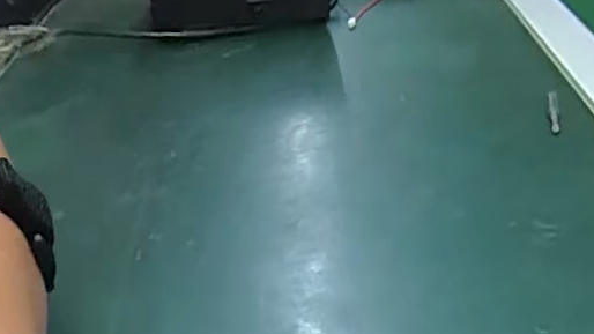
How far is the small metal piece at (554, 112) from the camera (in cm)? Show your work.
Edge pixels: (552, 90), (555, 135)
Real span ≈ 2.6 cm
Apparent span = √((555 - 552)² + (135 - 90)²) = 45 px
Focal length ≈ 660 px
Depth = focal length · real span / apparent span = 660 · 2.6 / 45 = 38.1 cm
